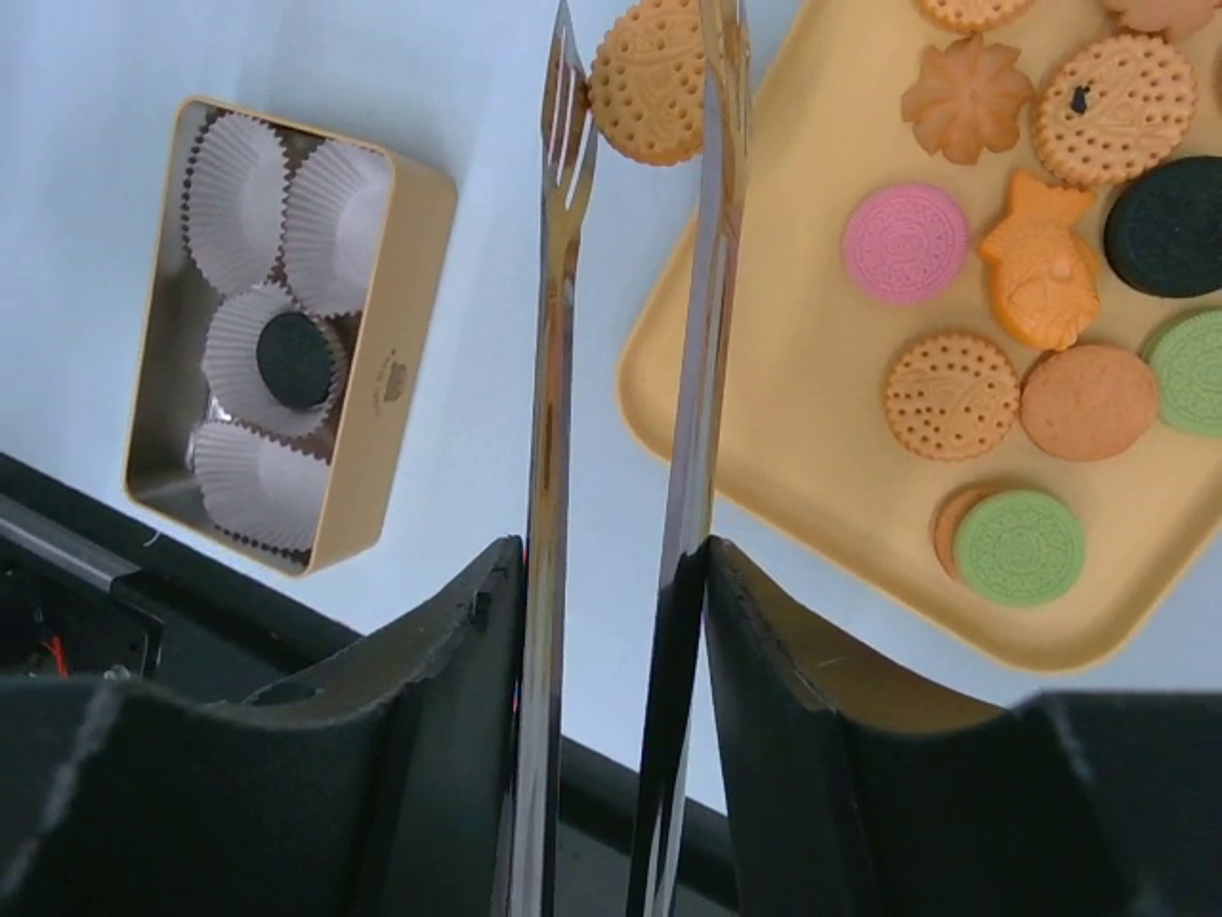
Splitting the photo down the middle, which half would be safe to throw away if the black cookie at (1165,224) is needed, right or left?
left
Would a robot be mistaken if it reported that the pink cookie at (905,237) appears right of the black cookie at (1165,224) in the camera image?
yes
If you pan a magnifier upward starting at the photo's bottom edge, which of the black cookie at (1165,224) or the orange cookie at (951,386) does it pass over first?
the orange cookie
